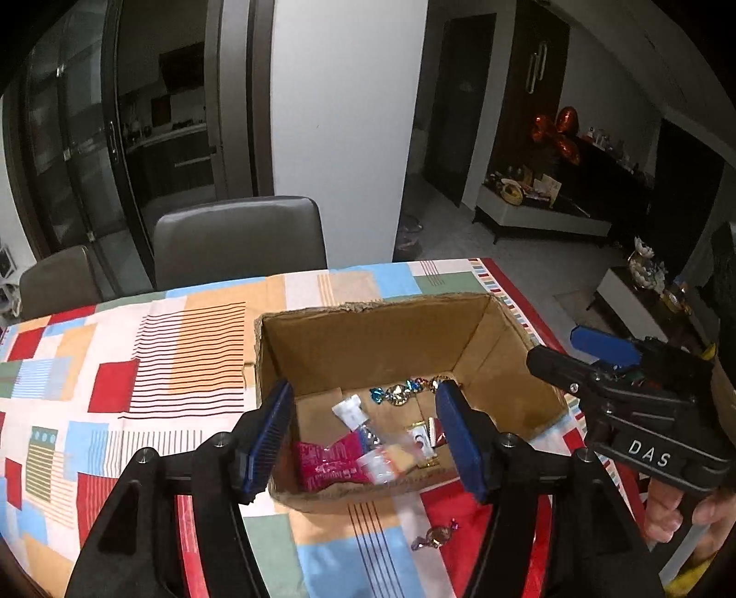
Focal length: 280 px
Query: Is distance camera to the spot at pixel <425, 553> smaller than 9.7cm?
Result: No
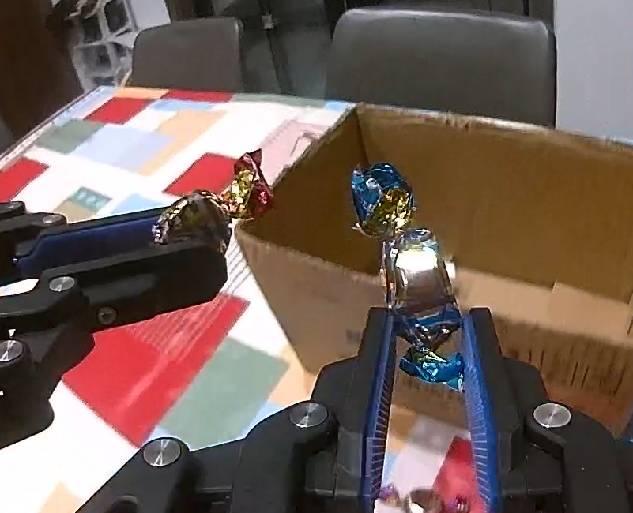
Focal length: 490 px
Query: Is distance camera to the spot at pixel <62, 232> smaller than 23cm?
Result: Yes
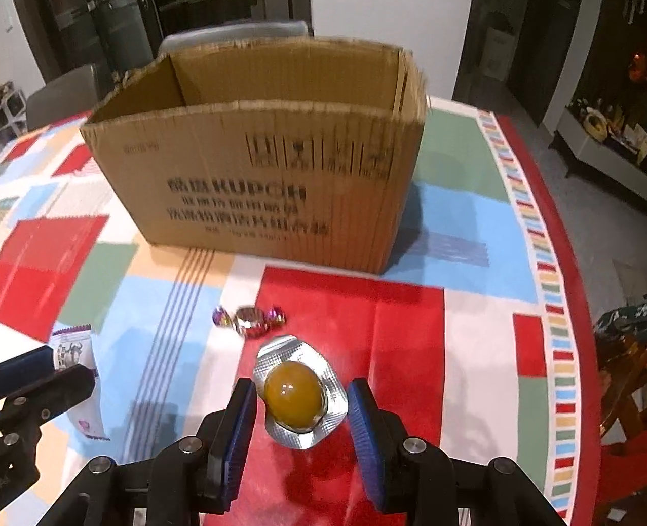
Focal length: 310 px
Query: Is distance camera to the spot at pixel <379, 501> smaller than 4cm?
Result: No
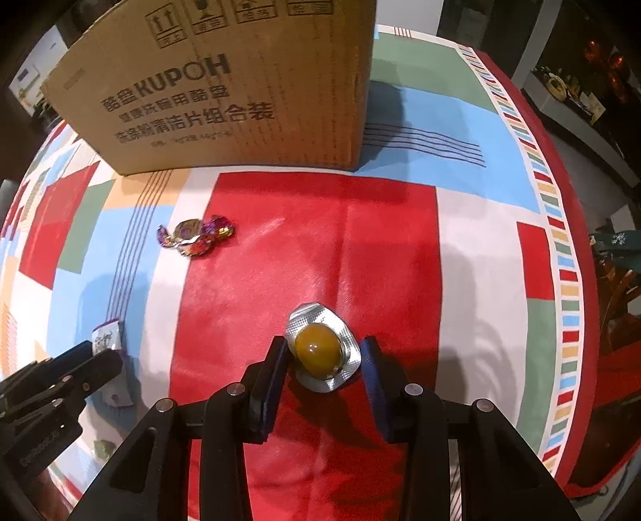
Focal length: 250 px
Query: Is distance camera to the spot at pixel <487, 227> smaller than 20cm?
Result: Yes
